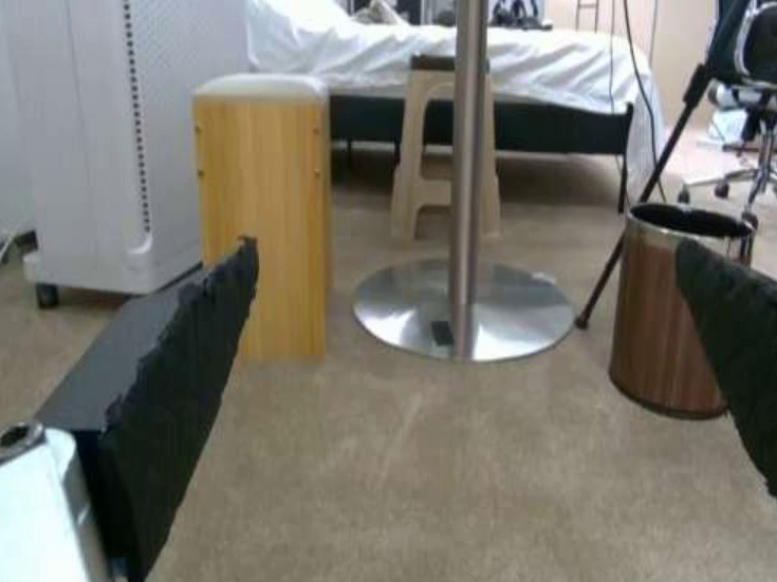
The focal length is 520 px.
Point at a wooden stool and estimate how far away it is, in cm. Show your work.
Location: (263, 142)
Edge pixels: (200, 218), (329, 215)
Size in pixels = √((329 − 200)² + (218 − 215)²) = 129 px
Physical size ≈ 24.2 cm
Depth = focal length × physical size / size in pixels = 520 × 24.2 / 129 = 97.6 cm
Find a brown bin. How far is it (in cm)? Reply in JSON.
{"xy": [661, 369], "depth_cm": 90.9}
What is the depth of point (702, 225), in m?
0.997
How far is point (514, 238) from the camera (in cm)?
184.4
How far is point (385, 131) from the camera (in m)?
2.293
